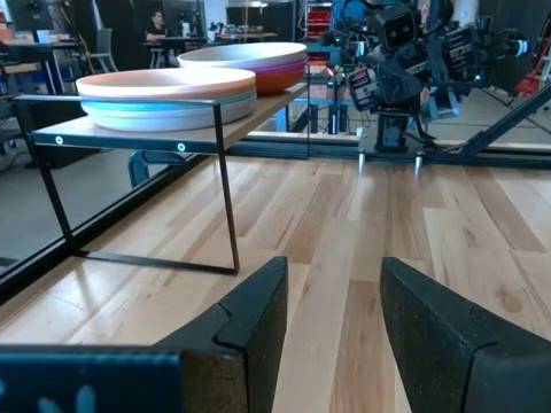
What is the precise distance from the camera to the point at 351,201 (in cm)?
55.4

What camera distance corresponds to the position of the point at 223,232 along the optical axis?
48.3 centimetres

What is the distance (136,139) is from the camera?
348 millimetres

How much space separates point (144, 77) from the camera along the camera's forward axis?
46.1 cm

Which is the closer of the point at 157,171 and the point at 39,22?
the point at 157,171

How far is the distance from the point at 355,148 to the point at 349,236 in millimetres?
336

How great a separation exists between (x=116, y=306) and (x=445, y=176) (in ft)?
1.79

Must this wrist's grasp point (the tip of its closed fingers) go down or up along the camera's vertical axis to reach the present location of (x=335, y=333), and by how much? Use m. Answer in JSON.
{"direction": "down", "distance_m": 0.088}

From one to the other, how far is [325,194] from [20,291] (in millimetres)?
399

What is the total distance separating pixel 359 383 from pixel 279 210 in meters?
0.30

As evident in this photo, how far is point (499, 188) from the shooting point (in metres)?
0.57

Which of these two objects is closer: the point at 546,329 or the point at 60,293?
the point at 546,329

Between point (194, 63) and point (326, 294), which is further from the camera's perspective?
point (194, 63)

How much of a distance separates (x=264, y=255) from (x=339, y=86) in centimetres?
141.2

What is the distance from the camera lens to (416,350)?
0.259 ft

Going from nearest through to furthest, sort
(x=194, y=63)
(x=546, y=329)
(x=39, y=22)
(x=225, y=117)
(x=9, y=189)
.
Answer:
(x=546, y=329) < (x=225, y=117) < (x=194, y=63) < (x=9, y=189) < (x=39, y=22)

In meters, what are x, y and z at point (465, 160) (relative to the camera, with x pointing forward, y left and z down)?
(0.677, -0.361, -0.088)

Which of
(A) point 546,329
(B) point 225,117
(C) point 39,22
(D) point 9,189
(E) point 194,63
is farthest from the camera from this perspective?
(C) point 39,22

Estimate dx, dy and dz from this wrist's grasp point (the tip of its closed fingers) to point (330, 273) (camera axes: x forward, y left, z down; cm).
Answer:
(28.3, -3.9, 5.1)

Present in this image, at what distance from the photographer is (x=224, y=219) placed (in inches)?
20.36

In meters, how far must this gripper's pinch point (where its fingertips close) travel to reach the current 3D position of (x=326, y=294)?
0.26

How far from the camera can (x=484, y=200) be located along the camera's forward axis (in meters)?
0.54

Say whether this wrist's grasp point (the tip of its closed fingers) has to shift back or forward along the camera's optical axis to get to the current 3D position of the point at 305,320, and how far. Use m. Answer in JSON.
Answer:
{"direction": "forward", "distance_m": 0.220}

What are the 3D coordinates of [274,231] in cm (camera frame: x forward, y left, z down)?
(48.0, 0.0, 3.2)

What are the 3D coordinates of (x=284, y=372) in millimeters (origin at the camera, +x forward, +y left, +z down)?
(280, -7, 126)

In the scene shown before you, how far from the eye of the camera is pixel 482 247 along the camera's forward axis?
16.46 inches

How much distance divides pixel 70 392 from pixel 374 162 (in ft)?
2.34
